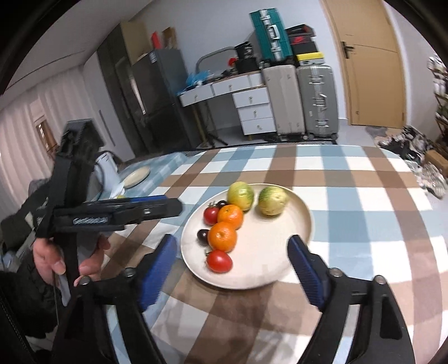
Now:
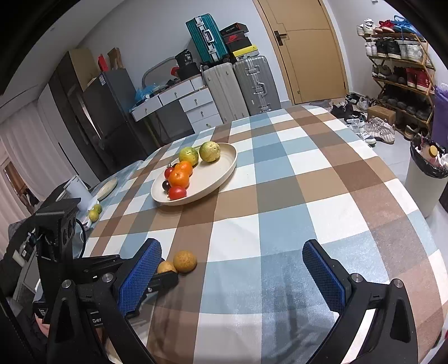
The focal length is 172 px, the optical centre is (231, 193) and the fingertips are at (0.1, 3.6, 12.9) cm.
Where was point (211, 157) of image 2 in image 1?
[274, 212]
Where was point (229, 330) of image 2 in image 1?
out of view
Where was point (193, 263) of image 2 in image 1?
out of view
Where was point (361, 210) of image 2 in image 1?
out of view
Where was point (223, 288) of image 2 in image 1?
out of view
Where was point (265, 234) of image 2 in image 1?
out of view
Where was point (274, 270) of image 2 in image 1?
out of view
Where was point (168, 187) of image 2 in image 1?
[206, 244]
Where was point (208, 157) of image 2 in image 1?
[270, 211]
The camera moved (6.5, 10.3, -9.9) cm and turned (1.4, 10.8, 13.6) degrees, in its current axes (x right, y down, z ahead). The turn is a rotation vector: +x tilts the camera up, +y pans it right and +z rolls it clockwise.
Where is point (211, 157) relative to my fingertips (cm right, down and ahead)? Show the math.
Match in image 1: (274, 212)
Lens distortion: small
With the camera's turn undone = (274, 212) rotated by (-1.4, -10.8, -13.6) degrees = (245, 209)
Disparity in y = 209 - 157 = 52 px
Pixels from centre = 209 - 193 = 16 px
Depth = (focal length · move down - pixels from centre · move ahead) / disparity = (172 · 10.3 - 16 · (-9.9)) / 52 = (1771.6 - (-158.4)) / 52 = 1930 / 52 = 37.1 cm
Right of the camera ≈ -4.4 cm
Down from the camera ≈ -8.0 cm
Offset = (right, down, depth) - fingertips = (-4.4, -8.0, 37.1) - (0.1, 3.6, 12.9) = (-4.5, -11.6, 24.2) cm
Is that point where the fingertips would close? no
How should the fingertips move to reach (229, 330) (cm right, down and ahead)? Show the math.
Match in image 1: out of view, so can't triangulate
Estimated depth ≈ 12.7 cm
Right of the camera ≈ -0.3 cm
Down from the camera ≈ 13.1 cm
Offset = (right, down, depth) - fingertips = (-0.3, 13.1, 12.7) - (0.1, 3.6, 12.9) = (-0.4, 9.5, -0.2) cm
Is that point where the fingertips would close? no
